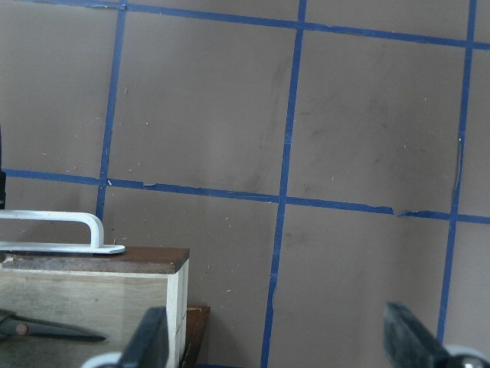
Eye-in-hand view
Distance of the white handle at pixel (x=90, y=220) from the gripper fingertips? Answer: 0.258 m.
